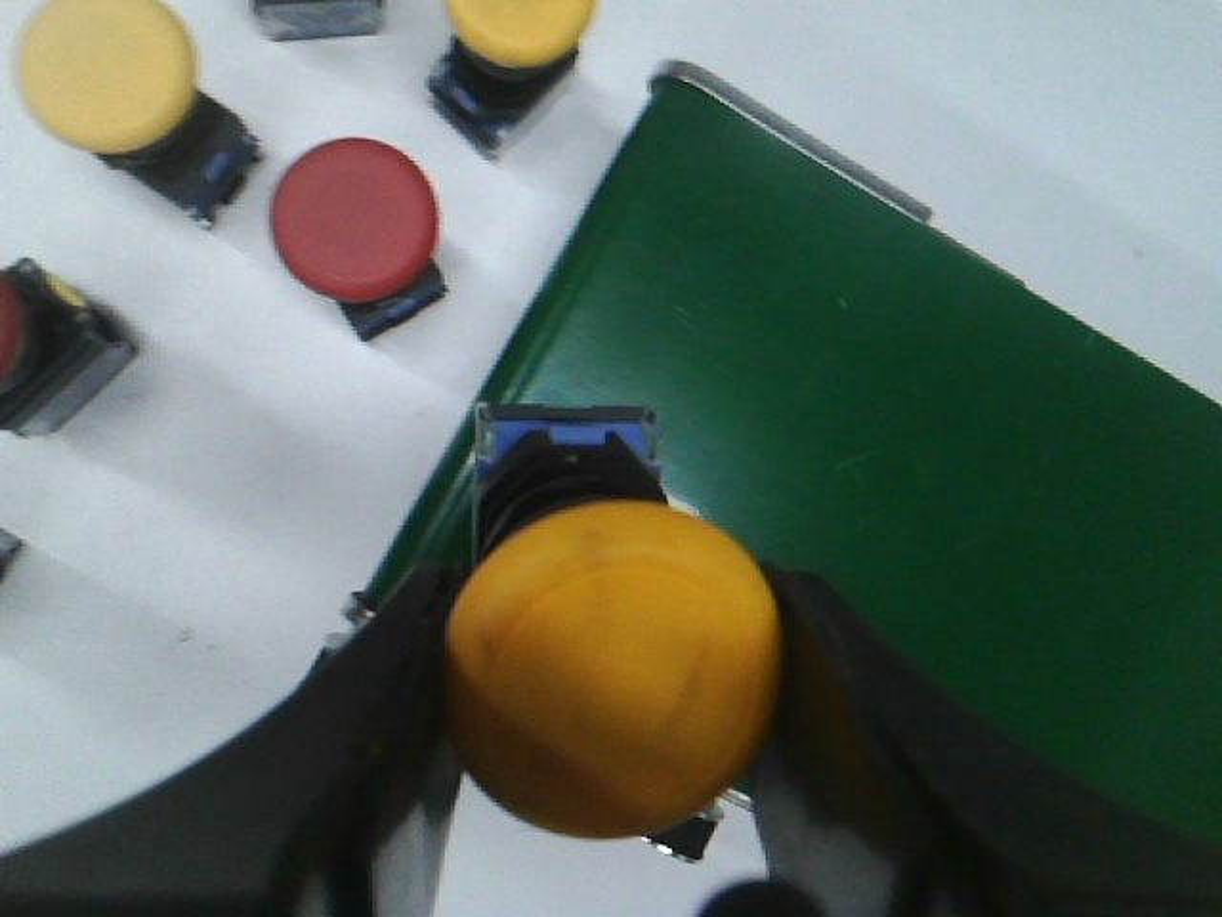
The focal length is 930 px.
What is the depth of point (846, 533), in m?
0.24
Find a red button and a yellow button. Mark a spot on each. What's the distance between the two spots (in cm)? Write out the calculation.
Red button: at (358, 218), depth: about 21.8 cm
Yellow button: at (611, 669), depth: about 10.0 cm
Difference across the image: about 9.4 cm
Depth difference = 21.8 - 10.0 = 11.8 cm
Total distance = sqrt(difference across the image^2 + depth difference^2) = sqrt(9.4^2 + 11.8^2) = 15.1 cm
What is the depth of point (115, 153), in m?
0.22
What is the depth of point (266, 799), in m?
0.07
